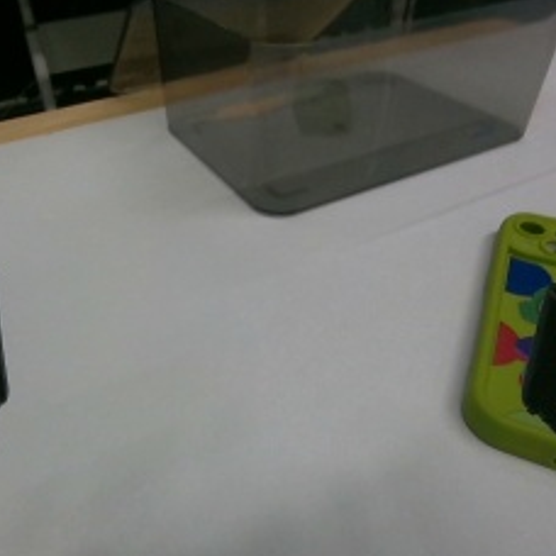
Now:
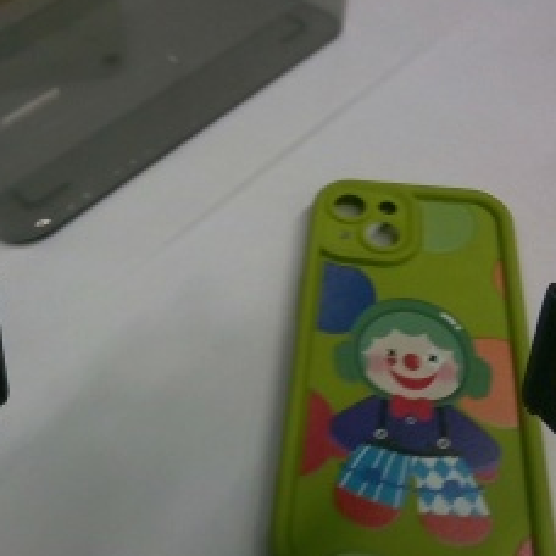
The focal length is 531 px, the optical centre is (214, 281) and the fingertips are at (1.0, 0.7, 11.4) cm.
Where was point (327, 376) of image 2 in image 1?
[514, 317]
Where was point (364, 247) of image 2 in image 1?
[543, 252]
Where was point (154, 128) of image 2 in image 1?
[373, 168]
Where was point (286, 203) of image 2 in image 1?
[476, 228]
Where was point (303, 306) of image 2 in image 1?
[493, 277]
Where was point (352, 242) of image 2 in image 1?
[534, 248]
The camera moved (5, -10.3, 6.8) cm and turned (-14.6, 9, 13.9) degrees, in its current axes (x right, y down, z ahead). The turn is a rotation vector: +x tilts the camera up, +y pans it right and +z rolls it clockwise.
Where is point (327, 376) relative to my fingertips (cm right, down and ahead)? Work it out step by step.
Same point in image 1: (514, 317)
Lens distortion: small
Corrected for the turn = (514, 317) rotated by (14.6, -9, -13.9) degrees = (404, 123)
Parallax in y = 123 − 376 = -253 px
Pixels from centre = 123 − 281 = -158 px
Depth = (focal length × move down − pixels from centre × move ahead) / parallax = (531 × (-10.3) − (-158) × 6.8) / (-253) = (-5469.3 − (-1074.4)) / (-253) = -4394.9 / (-253) = 17.4 cm
Right of the camera = (x − centre x) × depth / focal length = (327 − 214) × 17.4 / 531 = 3.7 cm
Down from the camera = (y − centre y) × depth / focal length = (376 − 281) × 17.4 / 531 = 3.1 cm
From the fingertips = (right, down, depth) − fingertips = (3.7, 3.1, 17.4) − (1.0, 0.7, 11.4) = (2.7, 2.4, 6.0) cm
If I closed now, would that point be between the fingertips? no
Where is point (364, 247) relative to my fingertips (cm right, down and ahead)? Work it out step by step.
Same point in image 1: (543, 252)
Lens distortion: small
Corrected for the turn = (543, 252) rotated by (14.6, -9, -13.9) degrees = (422, 51)
Parallax in y = 51 − 247 = -196 px
Pixels from centre = 51 − 281 = -230 px
Depth = (focal length × move down − pixels from centre × move ahead) / parallax = (531 × (-10.3) − (-230) × 6.8) / (-196) = (-5469.3 − (-1564)) / (-196) = -3905.3 / (-196) = 19.9 cm
Right of the camera = (x − centre x) × depth / focal length = (364 − 214) × 19.9 / 531 = 5.6 cm
Down from the camera = (y − centre y) × depth / focal length = (247 − 281) × 19.9 / 531 = -1.3 cm
From the fingertips = (right, down, depth) − fingertips = (5.6, -1.3, 19.9) − (1.0, 0.7, 11.4) = (4.6, -2.0, 8.5) cm
If I closed now, would that point be between the fingertips? no
